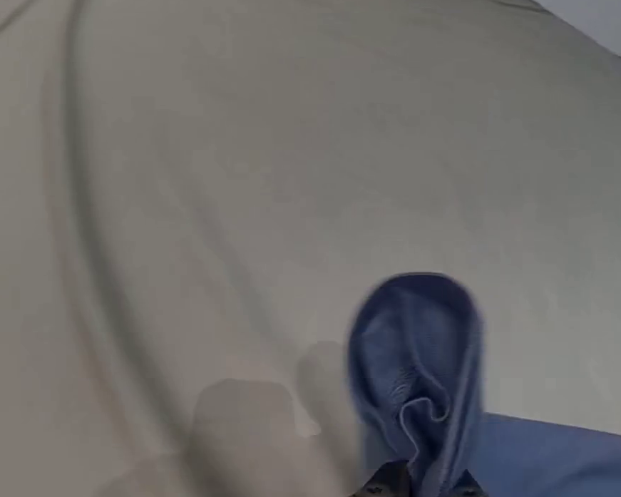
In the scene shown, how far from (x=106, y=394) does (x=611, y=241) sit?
0.475 metres

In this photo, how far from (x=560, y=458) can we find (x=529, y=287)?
147 mm

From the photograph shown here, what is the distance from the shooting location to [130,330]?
23.8 cm

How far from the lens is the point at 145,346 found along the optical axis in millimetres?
233

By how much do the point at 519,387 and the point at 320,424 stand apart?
0.142 metres

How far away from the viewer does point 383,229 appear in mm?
311

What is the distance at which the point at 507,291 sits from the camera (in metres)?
0.292

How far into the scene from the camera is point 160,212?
29.3cm

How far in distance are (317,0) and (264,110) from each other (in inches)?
13.26

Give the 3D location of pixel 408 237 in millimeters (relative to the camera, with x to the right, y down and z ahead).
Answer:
(75, -9, 309)

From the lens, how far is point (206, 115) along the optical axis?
0.364m

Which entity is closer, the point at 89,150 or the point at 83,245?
the point at 83,245

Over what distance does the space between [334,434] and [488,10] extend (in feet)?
3.060

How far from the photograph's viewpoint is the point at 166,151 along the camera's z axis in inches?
13.01

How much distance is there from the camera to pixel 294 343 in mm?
247

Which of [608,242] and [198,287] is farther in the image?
[608,242]

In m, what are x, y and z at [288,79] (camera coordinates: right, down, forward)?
(-0.031, -0.180, 0.420)

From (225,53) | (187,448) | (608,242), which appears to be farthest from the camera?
(225,53)

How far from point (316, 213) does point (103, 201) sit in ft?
0.543

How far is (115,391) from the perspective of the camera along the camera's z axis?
8.45 inches

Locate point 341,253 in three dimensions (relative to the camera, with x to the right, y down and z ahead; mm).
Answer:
(22, 4, 292)

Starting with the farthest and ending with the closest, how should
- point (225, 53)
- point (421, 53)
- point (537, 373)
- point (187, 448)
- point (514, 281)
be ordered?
point (421, 53), point (225, 53), point (514, 281), point (537, 373), point (187, 448)

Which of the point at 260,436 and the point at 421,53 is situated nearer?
the point at 260,436
